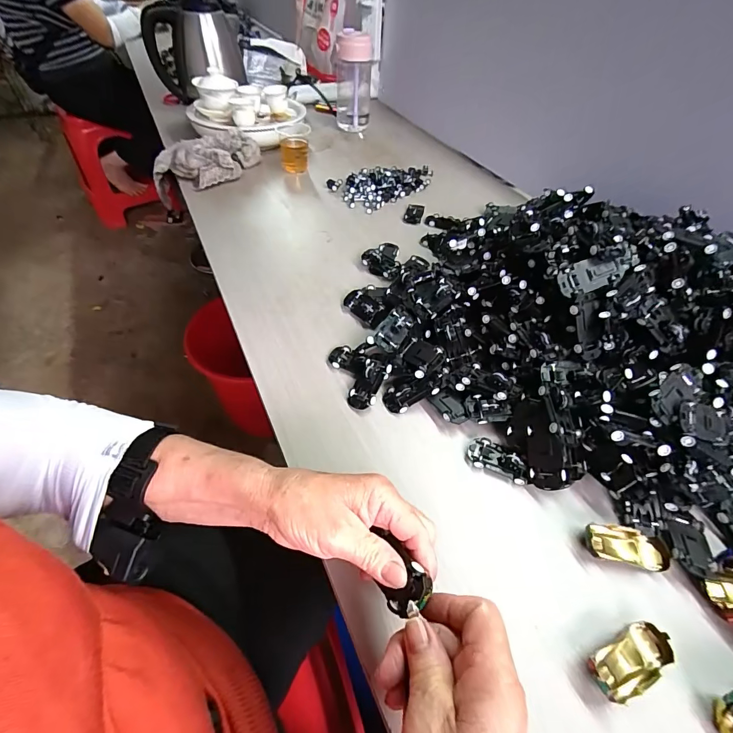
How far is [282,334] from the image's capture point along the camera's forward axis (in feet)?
1.572

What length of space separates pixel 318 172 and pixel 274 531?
0.694m

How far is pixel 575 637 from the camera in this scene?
28.1 centimetres

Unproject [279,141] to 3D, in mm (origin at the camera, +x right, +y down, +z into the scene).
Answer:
(-170, -442, 751)

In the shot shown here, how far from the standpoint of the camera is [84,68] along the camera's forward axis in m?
1.318

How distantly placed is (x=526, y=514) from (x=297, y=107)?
909mm

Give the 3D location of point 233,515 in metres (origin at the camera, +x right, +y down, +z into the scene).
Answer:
(-0.096, 0.108, 0.276)

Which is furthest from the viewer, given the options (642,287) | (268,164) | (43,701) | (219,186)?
(268,164)

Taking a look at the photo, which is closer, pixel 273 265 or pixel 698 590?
pixel 698 590

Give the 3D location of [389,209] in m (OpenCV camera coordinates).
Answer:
(0.041, -0.287, 0.696)

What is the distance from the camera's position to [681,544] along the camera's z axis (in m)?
0.312

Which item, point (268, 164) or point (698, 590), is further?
point (268, 164)

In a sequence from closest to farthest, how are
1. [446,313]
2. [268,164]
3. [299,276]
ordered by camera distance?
[446,313] → [299,276] → [268,164]

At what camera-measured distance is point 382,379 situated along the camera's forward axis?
1.344ft

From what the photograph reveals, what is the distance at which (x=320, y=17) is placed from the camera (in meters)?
1.095

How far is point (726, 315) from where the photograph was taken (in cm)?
35.1

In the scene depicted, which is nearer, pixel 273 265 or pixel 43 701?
pixel 43 701

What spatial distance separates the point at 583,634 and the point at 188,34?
1.095 m

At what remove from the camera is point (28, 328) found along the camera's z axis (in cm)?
139.6

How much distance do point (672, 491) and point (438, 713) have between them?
0.292 meters

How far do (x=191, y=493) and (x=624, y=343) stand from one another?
0.417 meters

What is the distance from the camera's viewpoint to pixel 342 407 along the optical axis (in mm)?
405

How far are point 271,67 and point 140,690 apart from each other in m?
1.280
